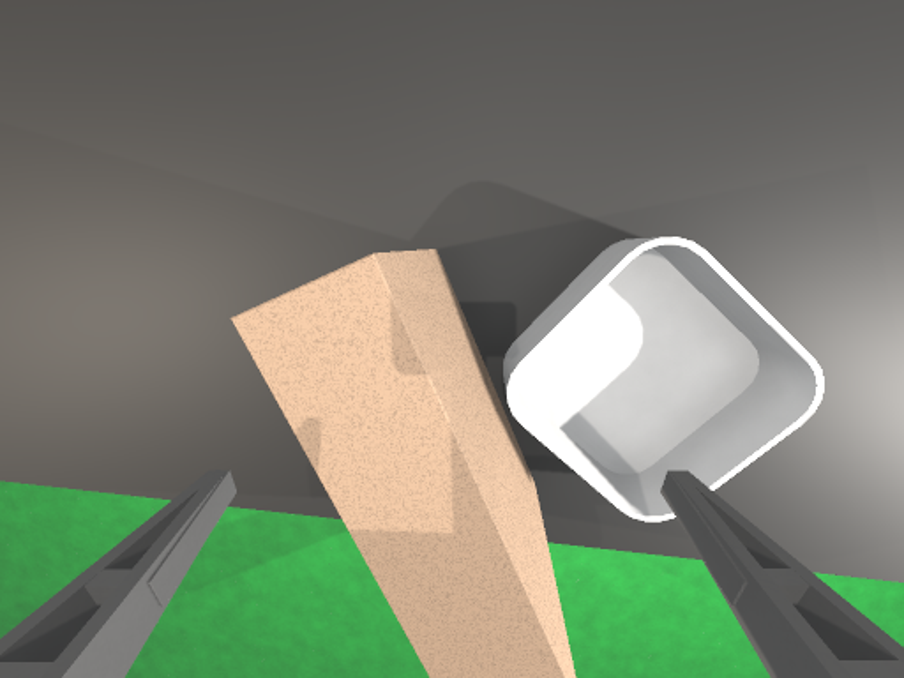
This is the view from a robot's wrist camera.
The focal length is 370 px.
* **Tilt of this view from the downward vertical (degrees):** 15°
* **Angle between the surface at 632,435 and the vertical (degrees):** 90°
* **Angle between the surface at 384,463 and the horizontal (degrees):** 0°
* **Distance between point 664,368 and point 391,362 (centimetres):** 28cm
